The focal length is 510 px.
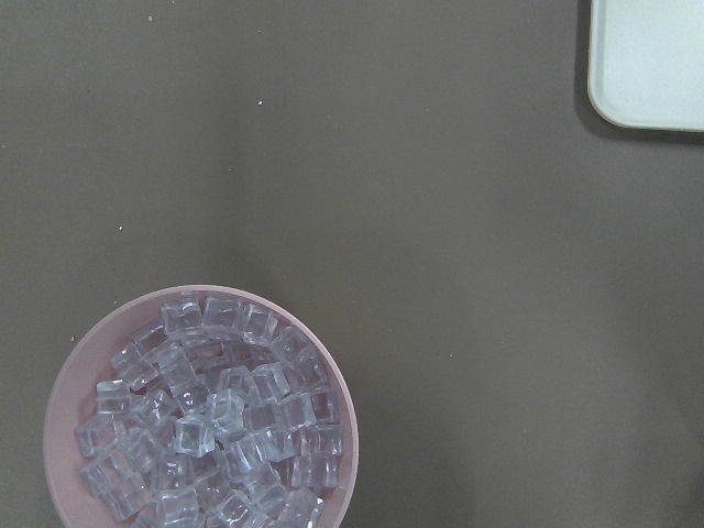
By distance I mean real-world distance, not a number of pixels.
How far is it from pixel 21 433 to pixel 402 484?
0.313 meters

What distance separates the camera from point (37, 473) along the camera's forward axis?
41.6 cm

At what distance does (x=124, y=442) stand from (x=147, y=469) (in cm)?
2.4

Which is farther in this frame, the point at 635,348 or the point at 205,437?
the point at 635,348

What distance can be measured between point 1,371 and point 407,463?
1.118 feet

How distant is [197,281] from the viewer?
417 millimetres

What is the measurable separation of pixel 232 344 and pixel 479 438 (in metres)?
0.205

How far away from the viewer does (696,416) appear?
1.297 feet

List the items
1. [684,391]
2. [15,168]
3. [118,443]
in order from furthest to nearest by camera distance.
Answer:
[15,168], [684,391], [118,443]

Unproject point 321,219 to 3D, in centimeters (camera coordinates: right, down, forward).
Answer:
(-2.5, -3.9, 41.4)

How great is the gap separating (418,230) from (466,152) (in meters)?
0.074

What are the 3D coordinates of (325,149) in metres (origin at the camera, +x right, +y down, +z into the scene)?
(-0.022, -0.096, 0.416)

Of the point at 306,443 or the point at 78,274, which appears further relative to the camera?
the point at 78,274

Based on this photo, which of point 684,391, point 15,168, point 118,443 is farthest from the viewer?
point 15,168

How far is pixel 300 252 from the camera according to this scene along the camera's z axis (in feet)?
1.358

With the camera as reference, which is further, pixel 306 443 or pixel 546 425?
pixel 546 425

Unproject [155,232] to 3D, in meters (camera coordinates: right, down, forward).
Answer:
(-0.162, -0.028, 0.420)

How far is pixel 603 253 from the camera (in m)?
0.403

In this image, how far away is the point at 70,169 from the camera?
42.6 centimetres

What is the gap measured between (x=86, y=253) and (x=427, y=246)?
0.919 ft

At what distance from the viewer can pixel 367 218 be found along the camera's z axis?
41.2 centimetres

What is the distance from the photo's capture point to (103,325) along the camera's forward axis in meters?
0.322

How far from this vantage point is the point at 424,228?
41.0 cm
